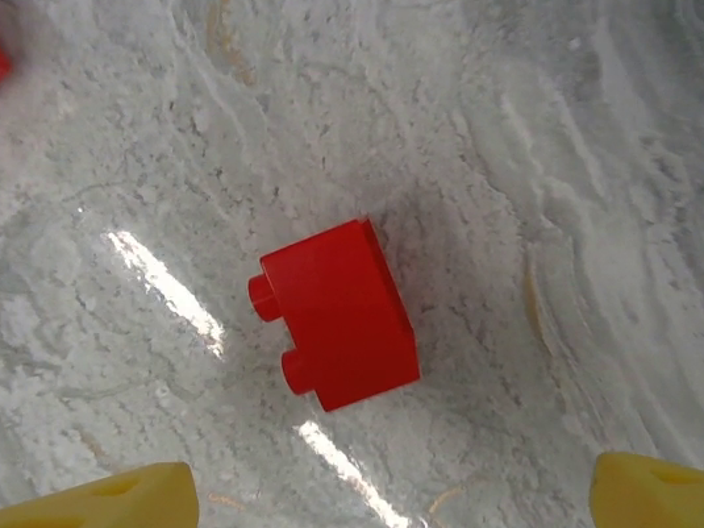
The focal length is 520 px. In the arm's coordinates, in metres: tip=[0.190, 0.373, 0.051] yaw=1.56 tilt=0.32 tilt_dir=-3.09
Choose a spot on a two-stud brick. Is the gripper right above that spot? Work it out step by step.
Two-stud brick: pixel (340, 315)
Going straight down, the gripper lands at: (395, 412)
Error right in the image ≈ -0.009 m
Error up in the image ≈ 0.030 m
Image right, in the arm's axes = (cos(yaw), sin(yaw)) = (cos(1.56), sin(1.56)) = (0.011, 1.000)
Image up, in the arm's axes = (-sin(yaw), cos(yaw)) = (-1.000, 0.011)
Move = error right × image right + error up × image up = -0.009 × (0.011, 1.000) + 0.030 × (-1.000, 0.011) = (-0.030, -0.009) m
Target = tip + move = (0.190, 0.373) + (-0.030, -0.009) = (0.160, 0.364) m
Distance to move = √((-0.030)² + (-0.009)²) = 0.031 m
Lined up (within 0.02 m)? 0.031 ≥ 0.02, so no
